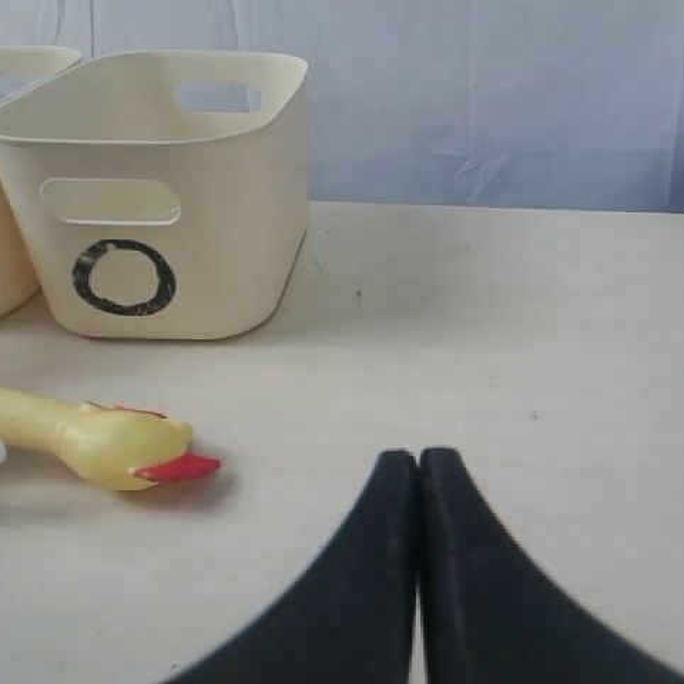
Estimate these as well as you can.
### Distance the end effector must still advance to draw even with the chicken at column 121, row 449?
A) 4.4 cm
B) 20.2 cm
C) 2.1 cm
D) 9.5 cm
B

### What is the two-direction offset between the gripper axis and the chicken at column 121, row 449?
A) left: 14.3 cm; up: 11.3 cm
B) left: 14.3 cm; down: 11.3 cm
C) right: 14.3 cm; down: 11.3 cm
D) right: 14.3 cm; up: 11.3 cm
B

